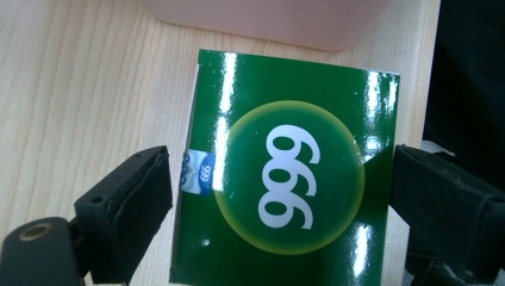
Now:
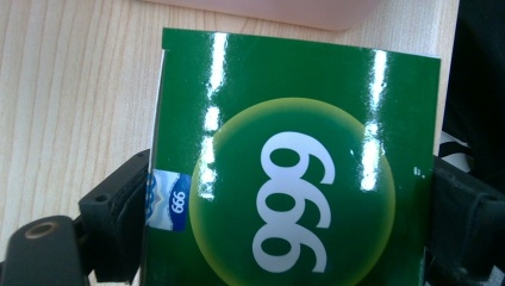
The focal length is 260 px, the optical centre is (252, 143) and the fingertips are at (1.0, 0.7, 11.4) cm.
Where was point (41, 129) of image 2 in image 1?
[83, 126]
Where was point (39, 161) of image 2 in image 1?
[81, 153]
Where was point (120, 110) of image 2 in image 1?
[149, 112]
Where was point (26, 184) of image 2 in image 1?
[69, 171]
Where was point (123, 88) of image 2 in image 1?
[152, 94]
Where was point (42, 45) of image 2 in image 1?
[89, 58]
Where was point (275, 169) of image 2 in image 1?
[276, 151]
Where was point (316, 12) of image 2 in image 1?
[314, 36]
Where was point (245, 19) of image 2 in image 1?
[256, 40]
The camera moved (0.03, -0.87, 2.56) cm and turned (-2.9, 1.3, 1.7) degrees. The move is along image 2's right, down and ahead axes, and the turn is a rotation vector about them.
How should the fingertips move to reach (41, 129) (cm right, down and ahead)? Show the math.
In image 1: (83, 126)
Lens distortion: small
With the camera's turn undone = (83, 126) rotated by (2.9, -1.3, -1.7) degrees = (73, 118)
Parallax in x = 73 - 41 = 32 px
Pixels from centre = 73 - 252 = -179 px
Depth = (focal length * move right - pixels from centre * move ahead) / parallax = (260 * 0.03 - (-179) * 2.56) / 32 = (7.8 - (-458.24)) / 32 = 466.04 / 32 = 14.6 cm
Right of the camera ~ -12.1 cm
Down from the camera ~ -0.8 cm
From the fingertips = (right, down, depth) - fingertips = (-12.1, -0.8, 14.6) - (1.0, 0.7, 11.4) = (-13.1, -1.5, 3.2) cm
Between the fingers? no
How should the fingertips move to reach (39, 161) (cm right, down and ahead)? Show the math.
In image 1: (81, 153)
Lens distortion: small
With the camera's turn undone = (81, 153) rotated by (2.9, -1.3, -1.7) degrees = (73, 145)
Parallax in x = 73 - 39 = 34 px
Pixels from centre = 73 - 252 = -179 px
Depth = (focal length * move right - pixels from centre * move ahead) / parallax = (260 * 0.03 - (-179) * 2.56) / 34 = (7.8 - (-458.24)) / 34 = 466.04 / 34 = 13.7 cm
Right of the camera ~ -11.4 cm
Down from the camera ~ 1.0 cm
From the fingertips = (right, down, depth) - fingertips = (-11.4, 1.0, 13.7) - (1.0, 0.7, 11.4) = (-12.4, 0.3, 2.3) cm
Between the fingers? no
